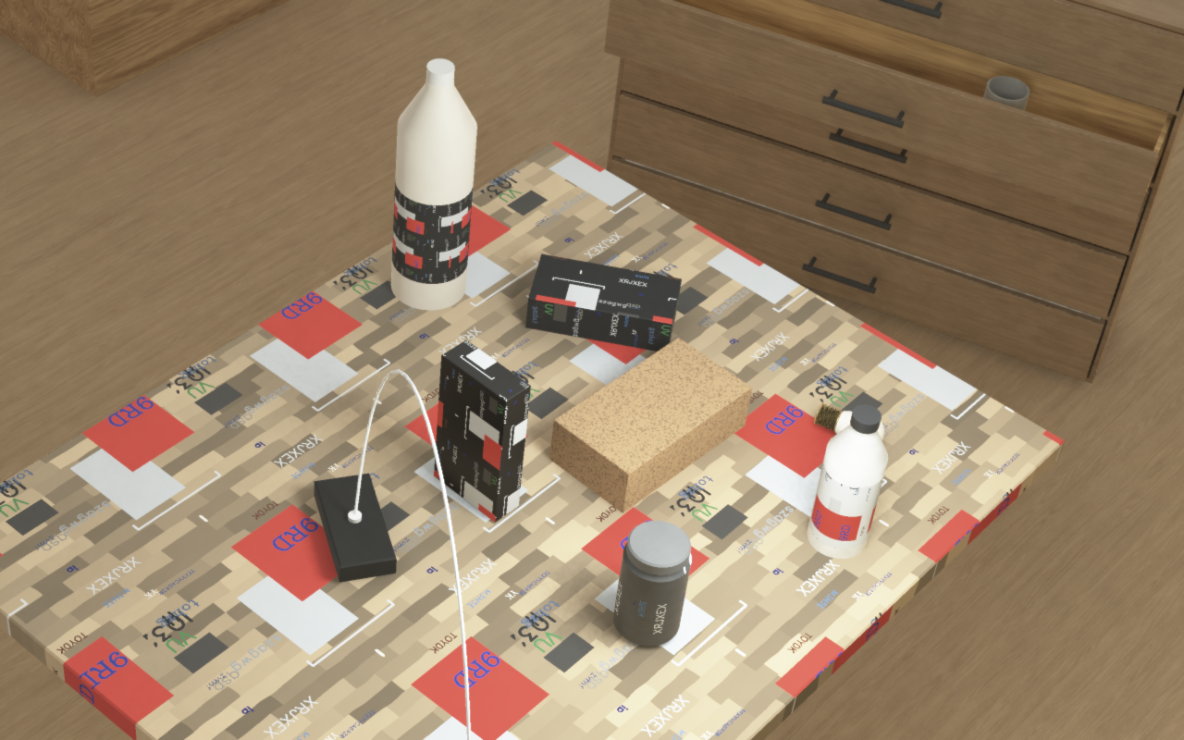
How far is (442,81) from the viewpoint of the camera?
2.342 metres

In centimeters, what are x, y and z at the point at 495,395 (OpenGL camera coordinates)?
(-9.7, -2.5, -217.2)

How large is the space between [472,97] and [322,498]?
1.918m

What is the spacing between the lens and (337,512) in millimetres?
2237

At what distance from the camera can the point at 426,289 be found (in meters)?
2.502

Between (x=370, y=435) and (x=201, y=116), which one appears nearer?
(x=370, y=435)

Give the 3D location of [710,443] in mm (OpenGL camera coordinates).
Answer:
(131, -81, -2383)

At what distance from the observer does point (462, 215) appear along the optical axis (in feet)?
8.039

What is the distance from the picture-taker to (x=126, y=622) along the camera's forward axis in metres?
2.135

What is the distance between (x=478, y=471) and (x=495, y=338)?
0.916 feet

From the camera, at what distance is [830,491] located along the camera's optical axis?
88.08 inches

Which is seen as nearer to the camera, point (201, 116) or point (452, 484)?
point (452, 484)

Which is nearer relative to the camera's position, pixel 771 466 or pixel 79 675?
pixel 79 675

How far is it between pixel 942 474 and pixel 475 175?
5.456 ft

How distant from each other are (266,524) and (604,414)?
0.377 metres

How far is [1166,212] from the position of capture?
3.995 metres

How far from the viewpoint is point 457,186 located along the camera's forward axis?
2412 mm

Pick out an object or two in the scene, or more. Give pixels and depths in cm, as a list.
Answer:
- box [649,424]: 232.7 cm
- bottle [433,193]: 240.8 cm
